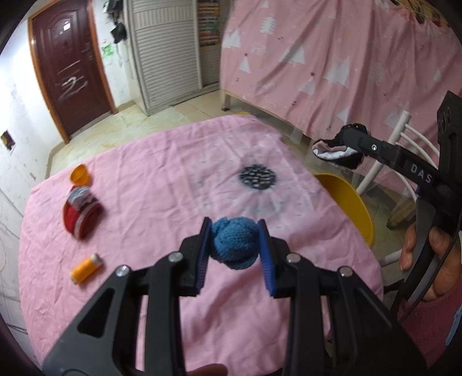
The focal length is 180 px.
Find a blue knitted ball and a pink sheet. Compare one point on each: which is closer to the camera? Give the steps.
Blue knitted ball: pixel (236, 247), depth ≈ 9.5 cm
Pink sheet: pixel (158, 184), depth ≈ 23.3 cm
Comparison: 9.5 < 23.3
Closer to the camera: blue knitted ball
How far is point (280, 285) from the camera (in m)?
0.065
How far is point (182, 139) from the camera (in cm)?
29.1
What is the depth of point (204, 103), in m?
1.935
